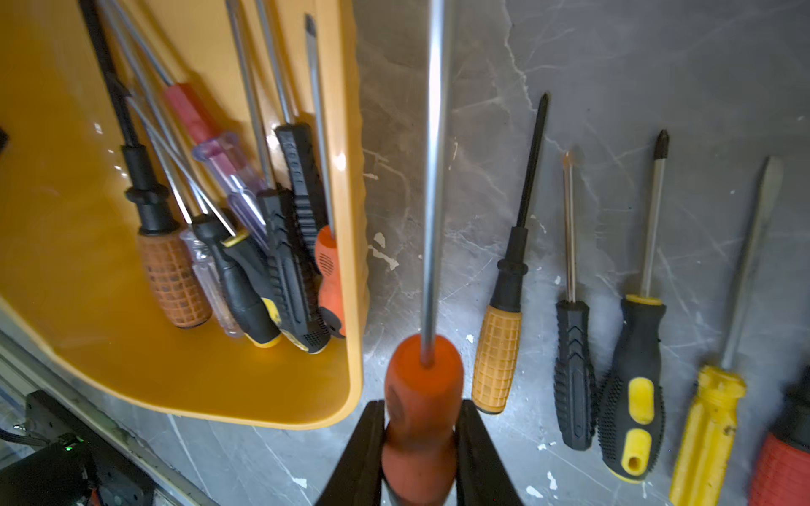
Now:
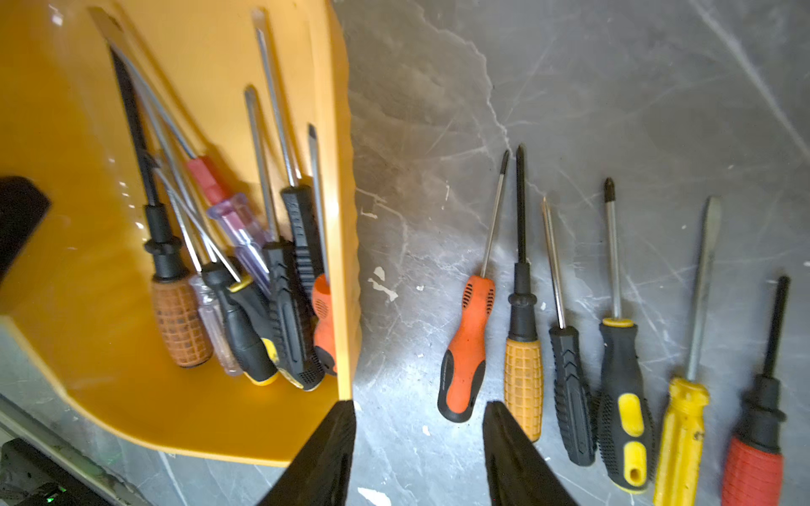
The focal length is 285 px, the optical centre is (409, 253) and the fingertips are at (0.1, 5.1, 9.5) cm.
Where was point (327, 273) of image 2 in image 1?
[332, 224]
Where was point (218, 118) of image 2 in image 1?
[201, 42]
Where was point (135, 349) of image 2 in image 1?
[128, 308]
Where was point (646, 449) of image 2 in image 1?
[652, 438]
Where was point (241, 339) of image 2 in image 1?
[240, 298]
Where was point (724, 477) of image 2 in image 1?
[755, 477]
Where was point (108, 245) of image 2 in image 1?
[85, 192]
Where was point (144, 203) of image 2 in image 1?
[121, 143]
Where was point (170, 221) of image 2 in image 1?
[153, 166]
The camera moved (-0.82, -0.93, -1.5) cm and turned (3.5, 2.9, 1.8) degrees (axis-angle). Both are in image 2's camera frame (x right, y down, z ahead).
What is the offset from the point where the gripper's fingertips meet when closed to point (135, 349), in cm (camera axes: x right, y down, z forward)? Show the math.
In image 1: (128, 308)
Lens distortion: small
Corrected for the turn = (128, 308) rotated by (-3.5, -2.9, -1.8) degrees = (96, 340)
Shift in x = 96 − 135 = -39 px
Pixels from centre = 96 − 409 = -313 px
Depth = (focal length × move right − pixels from centre × move ahead) / shift = (285 × (-0.82) − (-313) × (-1.5)) / (-39) = (-233.7 − 469.5) / (-39) = -703.2 / (-39) = 18.0 cm
Right of the camera ≈ -17.4 cm
Down from the camera ≈ 5.7 cm
From the fingertips = (right, down, depth) − fingertips = (-17.4, 5.7, 18.0) − (0.1, 5.1, 9.5) = (-17.5, 0.6, 8.5) cm
Is that point where the fingertips would close? no
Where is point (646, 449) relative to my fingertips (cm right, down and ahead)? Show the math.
In image 1: (652, 438)
Lens distortion: small, but non-square pixels can throw off triangulation
Depth by eye ≈ 14.5 cm
Right of the camera ≈ 12.1 cm
Down from the camera ≈ 9.3 cm
From the fingertips = (right, down, depth) − fingertips = (12.1, 9.3, 14.5) − (0.1, 5.1, 9.5) = (12.0, 4.2, 5.0) cm
Is that point where the fingertips would close? no
